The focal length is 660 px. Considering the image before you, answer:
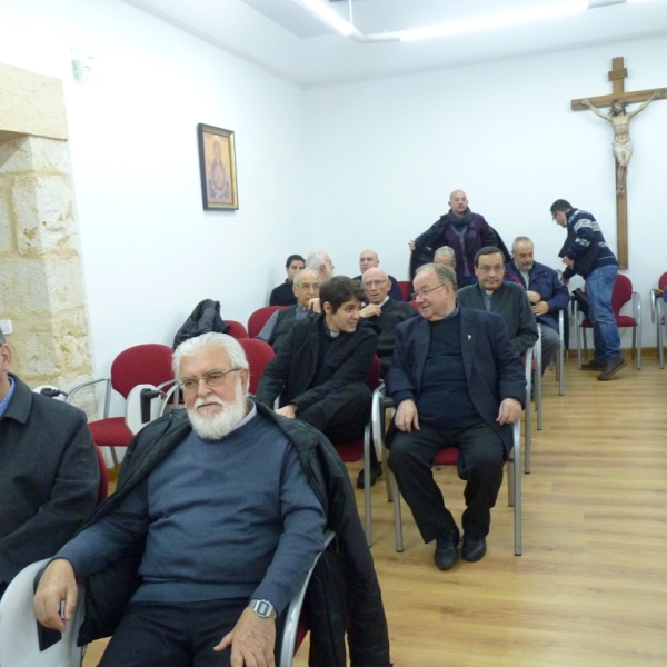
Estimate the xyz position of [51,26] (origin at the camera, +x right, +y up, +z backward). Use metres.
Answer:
(-1.54, 1.67, -3.62)

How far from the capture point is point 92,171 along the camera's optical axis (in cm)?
392

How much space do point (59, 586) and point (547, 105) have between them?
6057mm

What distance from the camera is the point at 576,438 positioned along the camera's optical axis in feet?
13.4

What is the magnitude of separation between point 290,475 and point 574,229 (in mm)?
4731

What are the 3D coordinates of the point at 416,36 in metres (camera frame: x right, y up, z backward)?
(0.66, 2.36, -5.29)

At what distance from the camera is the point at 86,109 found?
3.88m

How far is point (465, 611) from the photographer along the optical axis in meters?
2.32

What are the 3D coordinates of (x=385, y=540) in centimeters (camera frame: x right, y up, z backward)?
(23, -92, -294)

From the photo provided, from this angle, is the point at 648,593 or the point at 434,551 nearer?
the point at 648,593

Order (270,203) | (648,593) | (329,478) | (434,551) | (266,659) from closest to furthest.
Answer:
(266,659)
(329,478)
(648,593)
(434,551)
(270,203)

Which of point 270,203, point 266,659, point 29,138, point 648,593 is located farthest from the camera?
point 270,203

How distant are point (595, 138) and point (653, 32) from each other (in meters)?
0.97

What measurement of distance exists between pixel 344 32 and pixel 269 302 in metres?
2.31

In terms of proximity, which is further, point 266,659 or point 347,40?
point 347,40

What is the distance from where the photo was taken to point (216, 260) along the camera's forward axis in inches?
206

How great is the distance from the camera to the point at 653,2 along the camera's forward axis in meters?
5.67

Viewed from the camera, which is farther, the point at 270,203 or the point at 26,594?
the point at 270,203

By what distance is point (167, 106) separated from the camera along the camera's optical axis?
15.3 feet

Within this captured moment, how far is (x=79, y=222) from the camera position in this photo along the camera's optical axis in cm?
381

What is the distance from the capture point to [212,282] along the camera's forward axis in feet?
17.0

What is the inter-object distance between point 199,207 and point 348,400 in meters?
2.70

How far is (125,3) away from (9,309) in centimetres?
208
